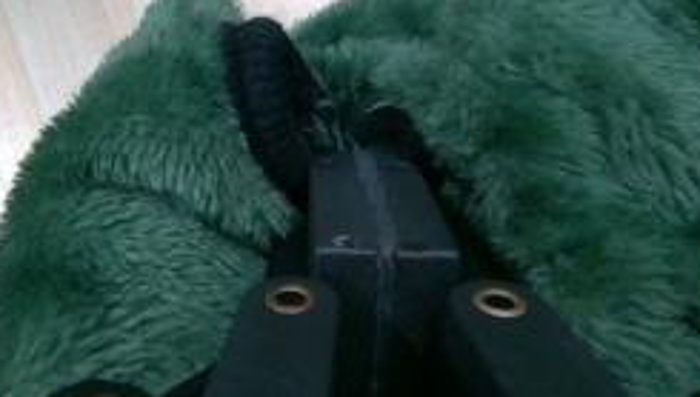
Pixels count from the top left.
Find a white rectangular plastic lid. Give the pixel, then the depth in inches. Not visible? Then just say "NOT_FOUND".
NOT_FOUND
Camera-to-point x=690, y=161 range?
3.9 inches.
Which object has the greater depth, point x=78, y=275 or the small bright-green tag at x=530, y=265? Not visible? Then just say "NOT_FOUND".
NOT_FOUND
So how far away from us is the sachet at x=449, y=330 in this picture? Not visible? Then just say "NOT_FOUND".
NOT_FOUND
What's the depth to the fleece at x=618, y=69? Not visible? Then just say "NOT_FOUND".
4.1 inches.
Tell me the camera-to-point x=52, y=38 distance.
5.9 inches.
